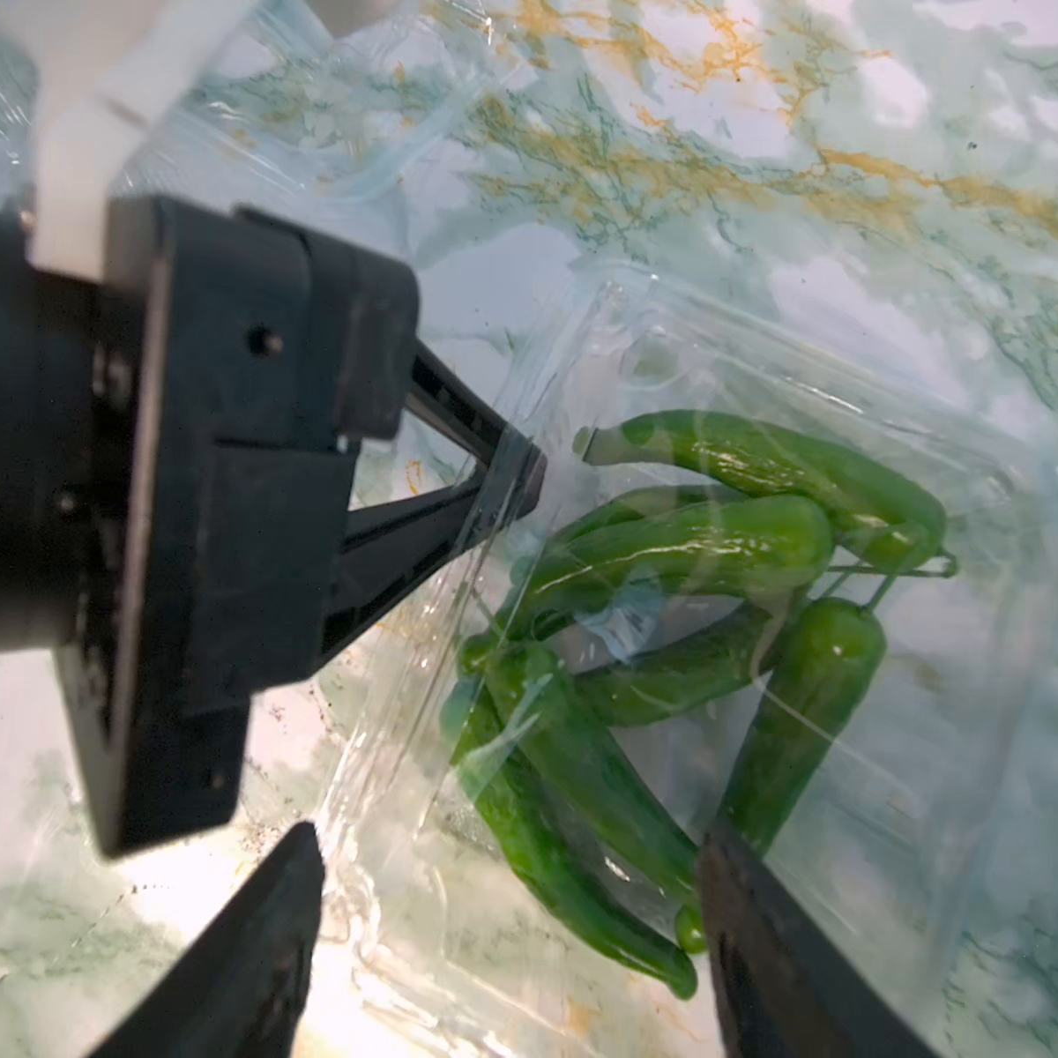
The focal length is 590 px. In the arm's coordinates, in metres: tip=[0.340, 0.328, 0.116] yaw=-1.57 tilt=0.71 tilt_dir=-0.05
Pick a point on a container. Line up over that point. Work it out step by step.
Container: pixel (475, 972)
Going straight down, the gripper lands at: (482, 778)
Offset right in the image ~ -0.001 m
Offset up in the image ~ -0.056 m
Image right, in the arm's axes = (cos(yaw), sin(yaw)) = (cos(-1.57), sin(-1.57)) = (0.001, -1.000)
Image up, in the arm's axes = (-sin(yaw), cos(yaw)) = (1.000, 0.001)
Move = offset right * image right + offset up * image up = -0.001 * (0.001, -1.000) + (-0.056) * (1.000, 0.001) = (-0.056, 0.001) m
New position = tip + move = (0.340, 0.328) + (-0.056, 0.001) = (0.284, 0.329) m
Distance to move = sqrt((-0.056)**2 + 0.001**2) = 0.056 m
Lined up to begin with (within 0.02 m)? 0.056 >= 0.02, so no
